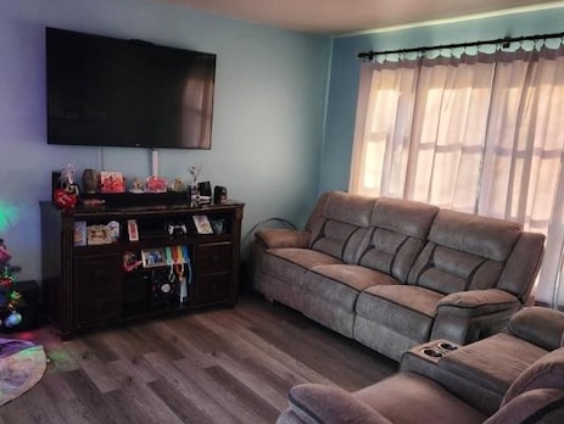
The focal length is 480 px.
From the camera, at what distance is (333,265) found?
13.2 ft

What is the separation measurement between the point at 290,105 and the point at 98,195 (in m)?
2.20

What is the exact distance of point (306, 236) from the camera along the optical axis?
15.0 ft

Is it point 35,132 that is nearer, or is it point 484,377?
point 484,377

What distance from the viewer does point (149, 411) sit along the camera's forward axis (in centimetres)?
252

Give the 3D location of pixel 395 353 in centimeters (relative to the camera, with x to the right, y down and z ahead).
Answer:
(75, 94, 322)

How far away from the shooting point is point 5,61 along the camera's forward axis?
3.25 m

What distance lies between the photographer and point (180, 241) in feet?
12.4

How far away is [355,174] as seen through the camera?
4784mm

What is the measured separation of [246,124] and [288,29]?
1005mm

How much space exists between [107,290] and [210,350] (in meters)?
0.86

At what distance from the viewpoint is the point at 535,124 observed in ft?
11.6

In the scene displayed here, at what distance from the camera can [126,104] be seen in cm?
368

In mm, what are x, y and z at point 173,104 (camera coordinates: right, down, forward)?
(-898, -889, 3952)

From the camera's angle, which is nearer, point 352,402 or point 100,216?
point 352,402

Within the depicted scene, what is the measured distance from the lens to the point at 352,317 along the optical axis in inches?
138

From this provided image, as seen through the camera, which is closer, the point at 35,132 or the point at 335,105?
the point at 35,132

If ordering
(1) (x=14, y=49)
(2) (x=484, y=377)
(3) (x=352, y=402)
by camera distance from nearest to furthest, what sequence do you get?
(3) (x=352, y=402) < (2) (x=484, y=377) < (1) (x=14, y=49)

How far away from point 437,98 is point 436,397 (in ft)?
9.06

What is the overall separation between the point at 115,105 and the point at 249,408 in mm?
2408

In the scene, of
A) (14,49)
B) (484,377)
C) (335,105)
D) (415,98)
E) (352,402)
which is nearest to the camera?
(352,402)

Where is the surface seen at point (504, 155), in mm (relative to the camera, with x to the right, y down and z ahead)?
(1649, -418, 3698)

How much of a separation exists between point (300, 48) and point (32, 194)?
9.44ft
